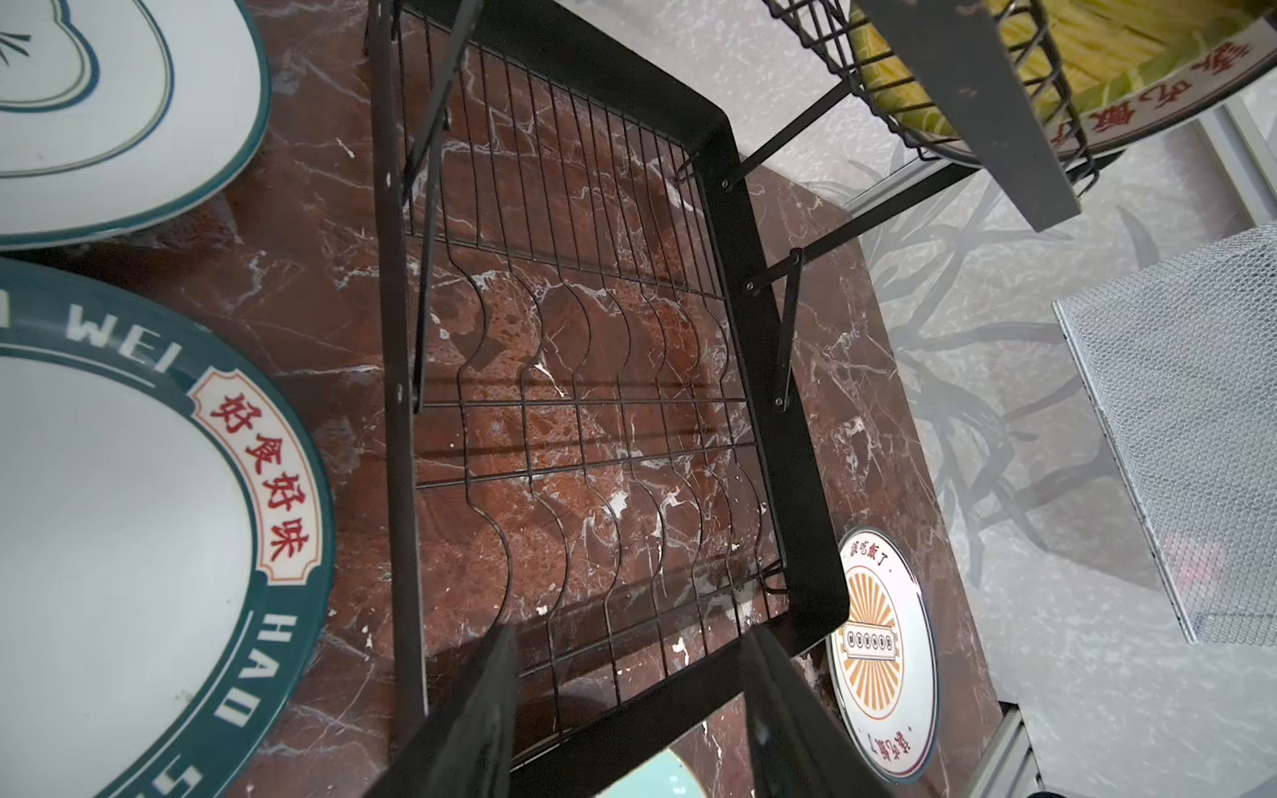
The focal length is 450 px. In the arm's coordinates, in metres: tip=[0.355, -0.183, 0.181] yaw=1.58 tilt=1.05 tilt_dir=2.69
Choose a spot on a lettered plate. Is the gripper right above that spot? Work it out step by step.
Lettered plate: pixel (138, 517)
Spot straight below the gripper: (423, 629)
Error right in the picture ≈ -0.110 m
Error up in the picture ≈ 0.037 m
Picture right, in the arm's axes = (cos(yaw), sin(yaw)) = (cos(1.58), sin(1.58)) = (-0.009, 1.000)
Picture up, in the arm's axes = (-sin(yaw), cos(yaw)) = (-1.000, -0.009)
Move = error right × picture right + error up × picture up = -0.110 × (-0.009, 1.000) + 0.037 × (-1.000, -0.009) = (-0.036, -0.110) m
Target = tip + move = (0.355, -0.183) + (-0.036, -0.110) = (0.319, -0.293) m
Distance to move = √((-0.036)² + (-0.110)²) = 0.116 m
Lined up (within 0.02 m)? 0.116 ≥ 0.02, so no
